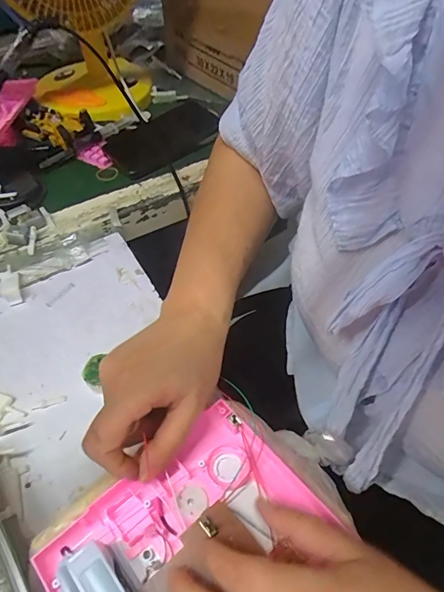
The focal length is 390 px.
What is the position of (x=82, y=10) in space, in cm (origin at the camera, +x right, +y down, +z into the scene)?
(-18.6, -37.5, 55.2)

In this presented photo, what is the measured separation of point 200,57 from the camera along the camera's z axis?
2.167ft

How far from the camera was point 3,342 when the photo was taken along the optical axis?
0.38 metres

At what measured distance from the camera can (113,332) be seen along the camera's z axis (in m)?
0.39

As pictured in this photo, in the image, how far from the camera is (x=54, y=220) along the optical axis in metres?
0.47

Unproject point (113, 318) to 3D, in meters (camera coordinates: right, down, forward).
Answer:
(-0.112, 0.024, 0.402)

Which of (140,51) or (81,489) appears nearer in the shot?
(81,489)

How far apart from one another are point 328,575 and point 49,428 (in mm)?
246

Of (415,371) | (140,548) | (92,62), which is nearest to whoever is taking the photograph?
(415,371)

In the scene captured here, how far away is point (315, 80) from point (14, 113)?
521 millimetres

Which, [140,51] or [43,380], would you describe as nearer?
[43,380]

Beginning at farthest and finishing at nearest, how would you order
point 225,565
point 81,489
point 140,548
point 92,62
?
1. point 92,62
2. point 81,489
3. point 140,548
4. point 225,565

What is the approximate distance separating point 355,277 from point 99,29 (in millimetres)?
557

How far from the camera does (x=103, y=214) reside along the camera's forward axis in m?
0.48

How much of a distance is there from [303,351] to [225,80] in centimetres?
50.1

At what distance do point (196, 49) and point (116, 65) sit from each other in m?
0.15

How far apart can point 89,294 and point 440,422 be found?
34.2 centimetres

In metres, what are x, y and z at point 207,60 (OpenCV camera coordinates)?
(-0.024, -0.368, 0.658)

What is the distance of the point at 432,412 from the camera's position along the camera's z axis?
0.23 metres

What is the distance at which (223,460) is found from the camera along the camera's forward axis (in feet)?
0.91

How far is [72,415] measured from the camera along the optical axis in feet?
1.09

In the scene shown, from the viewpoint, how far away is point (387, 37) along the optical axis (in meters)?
0.19

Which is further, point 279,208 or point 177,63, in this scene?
point 177,63
